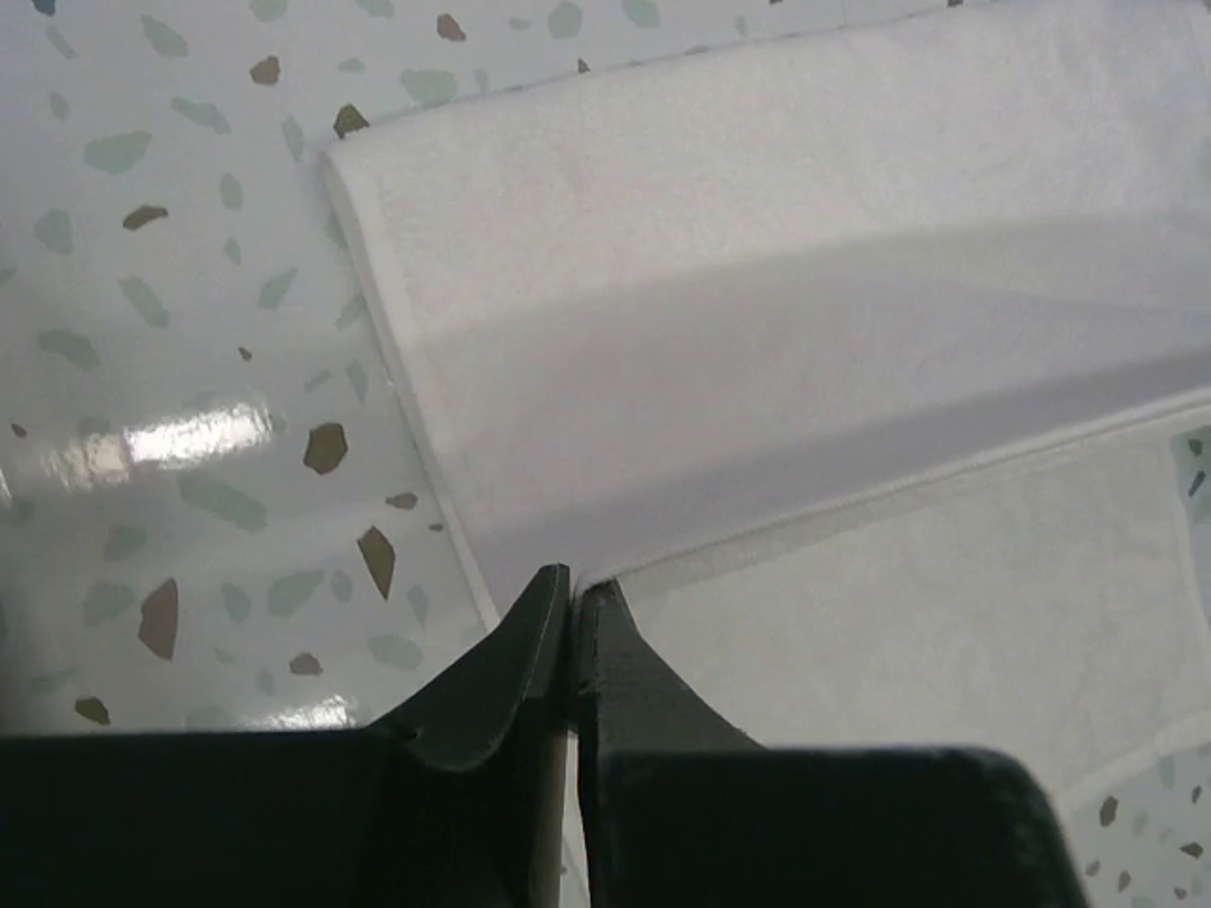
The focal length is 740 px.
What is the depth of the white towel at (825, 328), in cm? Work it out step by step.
Real size ~ 19.3 cm
Opposite edges: (751, 46), (869, 496)
Size in pixels = sqrt((869 - 751)**2 + (496 - 46)**2) = 465 px
Depth = focal length * real size / size in pixels = 740 * 19.3 / 465 = 30.7 cm
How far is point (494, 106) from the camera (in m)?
0.28
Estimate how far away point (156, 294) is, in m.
0.25
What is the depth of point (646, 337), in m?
0.29
